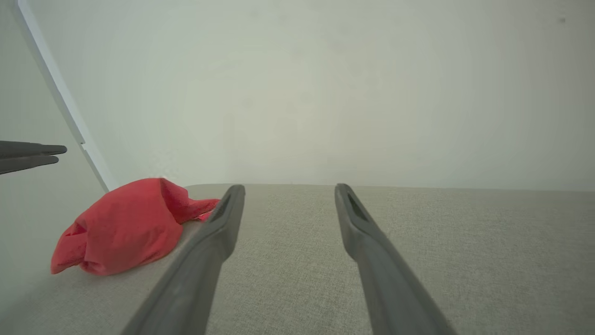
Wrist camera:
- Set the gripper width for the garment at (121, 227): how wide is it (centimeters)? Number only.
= 10.5
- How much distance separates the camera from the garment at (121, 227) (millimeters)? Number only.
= 266
